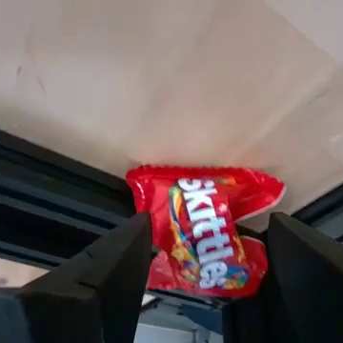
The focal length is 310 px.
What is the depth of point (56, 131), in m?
0.12
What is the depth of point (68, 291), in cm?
5.7
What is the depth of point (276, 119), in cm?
11.5
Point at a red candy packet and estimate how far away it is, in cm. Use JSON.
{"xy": [207, 206], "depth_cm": 12.5}
